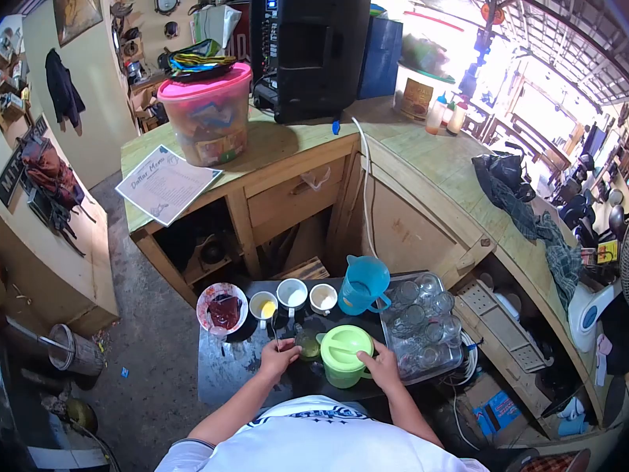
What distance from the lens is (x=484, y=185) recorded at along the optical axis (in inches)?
25.72

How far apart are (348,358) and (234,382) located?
366 mm

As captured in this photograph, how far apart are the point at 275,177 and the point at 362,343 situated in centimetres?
50.6

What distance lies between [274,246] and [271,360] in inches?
25.54

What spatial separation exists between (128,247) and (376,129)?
2.127 meters

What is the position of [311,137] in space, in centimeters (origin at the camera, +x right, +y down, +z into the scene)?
(-1.0, -31.6, 73.5)

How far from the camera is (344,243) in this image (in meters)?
1.284

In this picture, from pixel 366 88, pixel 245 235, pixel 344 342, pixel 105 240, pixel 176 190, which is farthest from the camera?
pixel 105 240

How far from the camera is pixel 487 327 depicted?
718 millimetres

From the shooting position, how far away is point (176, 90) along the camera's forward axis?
468mm

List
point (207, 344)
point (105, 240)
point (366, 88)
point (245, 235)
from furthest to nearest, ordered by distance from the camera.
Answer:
point (105, 240), point (366, 88), point (245, 235), point (207, 344)

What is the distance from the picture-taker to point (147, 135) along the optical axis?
74.0cm

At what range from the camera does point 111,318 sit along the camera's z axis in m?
1.319

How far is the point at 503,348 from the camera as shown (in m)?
0.666

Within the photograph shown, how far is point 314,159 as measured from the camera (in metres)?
0.740

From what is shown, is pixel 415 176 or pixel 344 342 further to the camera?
pixel 415 176

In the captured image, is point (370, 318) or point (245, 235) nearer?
point (370, 318)

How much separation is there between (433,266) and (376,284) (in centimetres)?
35.6

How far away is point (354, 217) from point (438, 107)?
2.033ft

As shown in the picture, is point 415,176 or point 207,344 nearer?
point 207,344

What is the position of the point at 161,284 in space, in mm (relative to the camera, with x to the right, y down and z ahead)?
(-1142, 371, 1533)

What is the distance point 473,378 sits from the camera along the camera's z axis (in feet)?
3.294

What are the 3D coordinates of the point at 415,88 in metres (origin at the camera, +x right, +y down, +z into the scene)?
(0.406, -0.583, 0.774)
